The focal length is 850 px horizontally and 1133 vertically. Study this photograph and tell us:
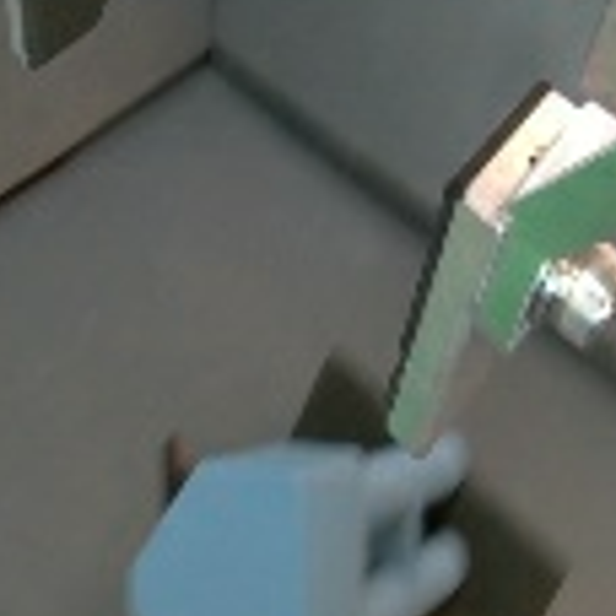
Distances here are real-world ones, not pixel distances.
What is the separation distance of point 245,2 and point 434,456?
0.305 metres

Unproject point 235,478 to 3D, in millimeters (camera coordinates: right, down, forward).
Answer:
(-20, 35, 232)

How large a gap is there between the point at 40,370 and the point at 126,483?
2.76 inches

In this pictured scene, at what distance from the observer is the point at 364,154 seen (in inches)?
20.20

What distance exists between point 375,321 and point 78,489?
0.171 metres

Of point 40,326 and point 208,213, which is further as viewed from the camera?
point 208,213

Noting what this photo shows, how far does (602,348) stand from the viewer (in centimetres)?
45.3

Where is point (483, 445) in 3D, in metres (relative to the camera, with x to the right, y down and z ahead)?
(0.082, 0.050, 0.421)

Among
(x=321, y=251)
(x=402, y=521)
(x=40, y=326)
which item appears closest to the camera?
(x=402, y=521)

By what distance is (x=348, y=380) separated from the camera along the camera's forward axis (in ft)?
1.266

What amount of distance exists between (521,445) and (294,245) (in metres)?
0.145

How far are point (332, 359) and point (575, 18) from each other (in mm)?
202

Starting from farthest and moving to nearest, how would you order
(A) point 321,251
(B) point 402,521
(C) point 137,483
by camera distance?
(A) point 321,251, (C) point 137,483, (B) point 402,521

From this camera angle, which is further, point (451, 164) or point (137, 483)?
point (451, 164)

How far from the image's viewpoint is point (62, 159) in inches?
19.83

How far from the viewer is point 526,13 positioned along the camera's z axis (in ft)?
1.594

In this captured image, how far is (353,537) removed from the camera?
251 mm

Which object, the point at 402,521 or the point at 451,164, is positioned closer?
the point at 402,521

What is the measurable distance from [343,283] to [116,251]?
12.6 centimetres

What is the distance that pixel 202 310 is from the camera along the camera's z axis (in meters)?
0.449

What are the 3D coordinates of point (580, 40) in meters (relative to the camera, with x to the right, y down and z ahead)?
(0.139, -0.104, 0.474)

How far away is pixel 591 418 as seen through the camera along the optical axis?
1.437 feet

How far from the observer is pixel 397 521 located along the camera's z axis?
305mm
